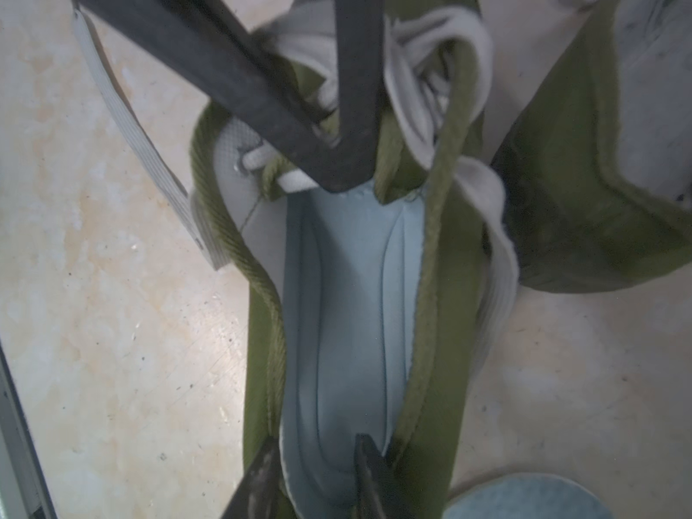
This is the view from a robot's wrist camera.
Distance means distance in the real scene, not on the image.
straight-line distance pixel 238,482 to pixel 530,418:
14.2 centimetres
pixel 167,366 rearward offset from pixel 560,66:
4.9 centimetres
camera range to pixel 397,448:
7.7 centimetres
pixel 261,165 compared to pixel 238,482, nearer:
pixel 261,165
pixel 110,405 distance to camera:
15.2 centimetres
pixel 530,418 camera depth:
13.4 centimetres
